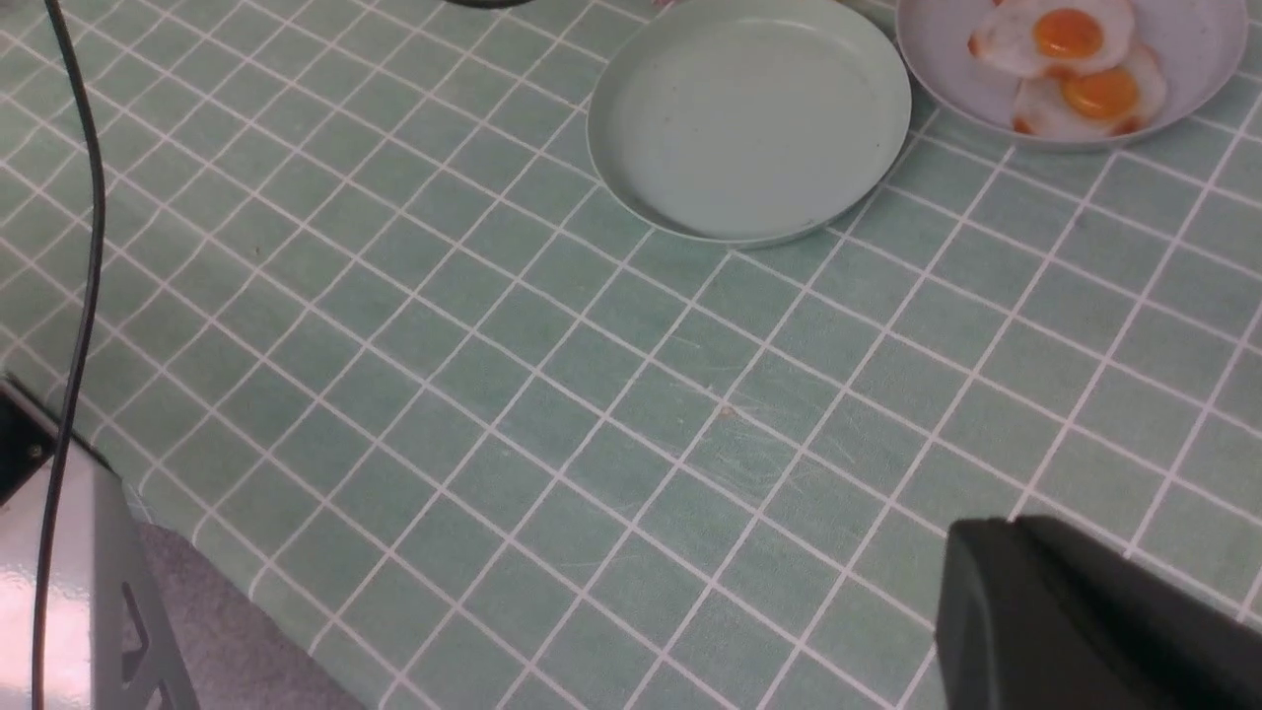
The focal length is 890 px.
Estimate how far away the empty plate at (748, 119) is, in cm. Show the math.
Real size ≈ 19.1 cm
Edge pixels: (587, 123), (909, 123)
Apparent size = 909 − 587 = 322 px
Distance = focal length × real size / apparent size = 890 × 19.1 / 322 = 52.8 cm
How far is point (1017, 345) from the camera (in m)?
0.453
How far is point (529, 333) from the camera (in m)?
0.507
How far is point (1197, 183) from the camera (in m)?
0.476
